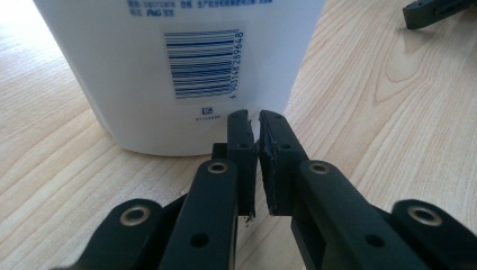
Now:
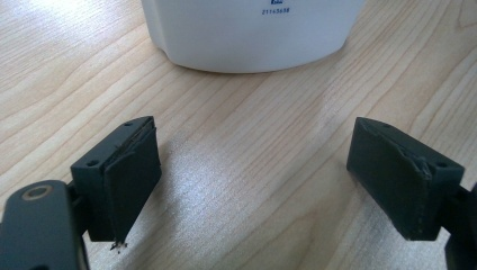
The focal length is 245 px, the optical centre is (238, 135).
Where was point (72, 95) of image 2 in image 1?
[17, 184]
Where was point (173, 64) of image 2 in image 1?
[122, 148]
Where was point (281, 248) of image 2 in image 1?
out of view
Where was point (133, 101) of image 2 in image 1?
[81, 188]
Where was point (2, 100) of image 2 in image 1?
out of view
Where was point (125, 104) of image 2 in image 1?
[73, 191]
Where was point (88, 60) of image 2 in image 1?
[36, 144]
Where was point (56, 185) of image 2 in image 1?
on the gripper
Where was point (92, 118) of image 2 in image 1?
[37, 209]
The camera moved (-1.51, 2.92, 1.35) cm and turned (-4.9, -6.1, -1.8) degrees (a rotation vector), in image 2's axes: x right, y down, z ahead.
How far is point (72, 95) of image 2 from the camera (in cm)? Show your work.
Same point in image 1: (17, 184)
Lens distortion: small
Corrected for the turn = (17, 184) rotated by (4.9, 6.1, 1.8) degrees = (61, 153)
Parallax in y = 153 - 95 = 58 px
Pixels from centre = 153 - 135 = 18 px
Depth = (focal length × move down - pixels from centre × move ahead) / parallax = (245 × 2.92 - 18 × 1.35) / 58 = (715.4 - 24.3) / 58 = 691.1 / 58 = 11.9 cm
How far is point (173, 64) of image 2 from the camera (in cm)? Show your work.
Same point in image 1: (122, 148)
Lens distortion: small
Corrected for the turn = (122, 148) rotated by (4.9, 6.1, 1.8) degrees = (153, 124)
Parallax in y = 124 - 64 = 60 px
Pixels from centre = 124 - 135 = -11 px
Depth = (focal length × move down - pixels from centre × move ahead) / parallax = (245 × 2.92 - (-11) × 1.35) / 60 = (715.4 - (-14.85)) / 60 = 730.25 / 60 = 12.2 cm
